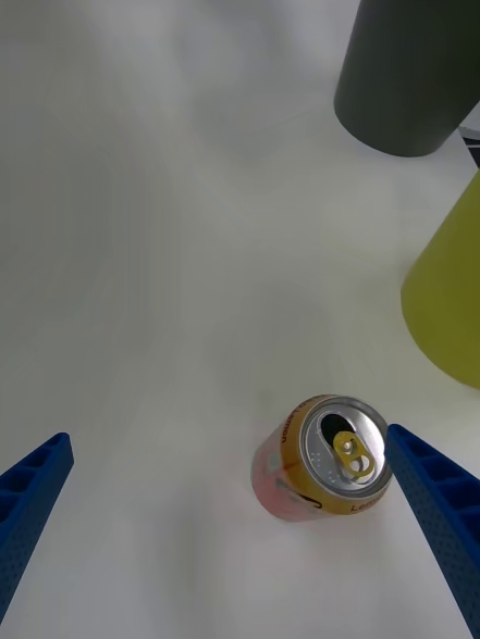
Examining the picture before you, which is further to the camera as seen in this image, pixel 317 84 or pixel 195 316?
pixel 317 84

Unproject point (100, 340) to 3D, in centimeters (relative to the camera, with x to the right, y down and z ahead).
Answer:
(-12.0, 1.8, 36.6)

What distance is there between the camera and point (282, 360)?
39.5 centimetres

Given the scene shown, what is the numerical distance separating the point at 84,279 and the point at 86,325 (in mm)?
47

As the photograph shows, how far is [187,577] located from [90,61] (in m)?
0.588

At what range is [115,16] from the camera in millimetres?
592

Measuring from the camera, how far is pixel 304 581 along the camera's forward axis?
0.315 m

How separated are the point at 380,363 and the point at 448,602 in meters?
0.195

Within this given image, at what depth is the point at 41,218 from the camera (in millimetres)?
412

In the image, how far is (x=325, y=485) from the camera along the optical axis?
222mm

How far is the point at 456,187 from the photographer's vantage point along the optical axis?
0.543 metres

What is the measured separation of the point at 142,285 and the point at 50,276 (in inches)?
3.25

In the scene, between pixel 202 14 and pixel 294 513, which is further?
pixel 202 14

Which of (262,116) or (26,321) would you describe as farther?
(262,116)

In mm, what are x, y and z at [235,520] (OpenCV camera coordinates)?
(-3, 152, 324)

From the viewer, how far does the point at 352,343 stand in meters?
0.417

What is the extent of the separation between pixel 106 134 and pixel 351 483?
0.446 meters

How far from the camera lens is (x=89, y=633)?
0.273 metres

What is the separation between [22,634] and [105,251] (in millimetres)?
301

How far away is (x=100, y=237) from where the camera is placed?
415 mm

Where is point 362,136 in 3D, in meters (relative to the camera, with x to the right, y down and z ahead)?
(0.157, -0.234, 0.545)

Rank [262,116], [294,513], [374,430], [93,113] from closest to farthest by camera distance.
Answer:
[374,430]
[294,513]
[93,113]
[262,116]

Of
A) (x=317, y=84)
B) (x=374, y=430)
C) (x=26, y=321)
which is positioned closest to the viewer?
(x=374, y=430)
